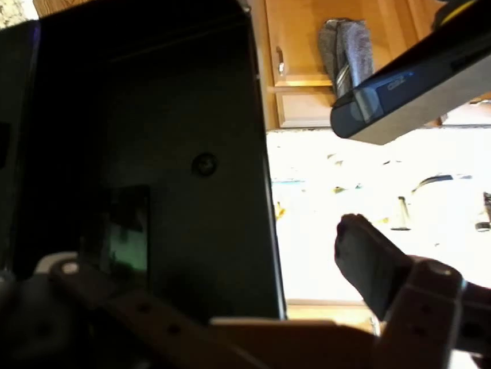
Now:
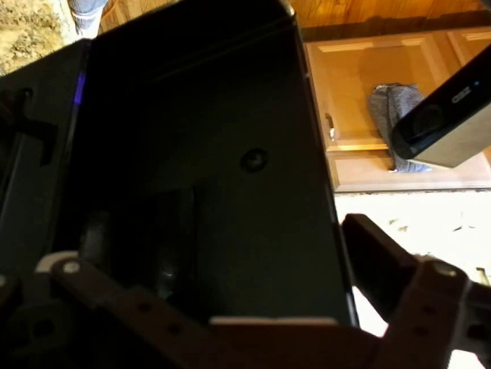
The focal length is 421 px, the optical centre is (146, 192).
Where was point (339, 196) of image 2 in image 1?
[284, 131]
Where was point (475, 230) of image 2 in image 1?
[401, 164]
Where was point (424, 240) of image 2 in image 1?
[356, 173]
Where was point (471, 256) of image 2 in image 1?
[394, 188]
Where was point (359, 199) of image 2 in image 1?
[302, 135]
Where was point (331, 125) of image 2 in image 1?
[281, 60]
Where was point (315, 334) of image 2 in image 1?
on the gripper
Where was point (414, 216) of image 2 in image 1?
[350, 152]
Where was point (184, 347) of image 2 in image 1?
on the gripper
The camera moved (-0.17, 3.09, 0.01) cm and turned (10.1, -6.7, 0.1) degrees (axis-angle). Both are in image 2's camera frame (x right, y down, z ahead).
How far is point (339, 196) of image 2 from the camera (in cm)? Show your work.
Match in image 1: (284, 131)
Lens distortion: small
Corrected for the turn = (284, 131) rotated by (-10.1, 6.7, -0.1) degrees = (339, 204)
Shift in y = 204 - 196 = 8 px, too small to triangulate
Depth by eye ≈ 141.6 cm
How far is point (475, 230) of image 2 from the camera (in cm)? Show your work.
Match in image 1: (401, 164)
Lens distortion: small
Corrected for the turn = (401, 164) rotated by (-10.1, 6.7, -0.1) degrees = (475, 239)
Shift in y = 239 - 230 = 9 px, too small to triangulate
Depth by eye ≈ 149.9 cm
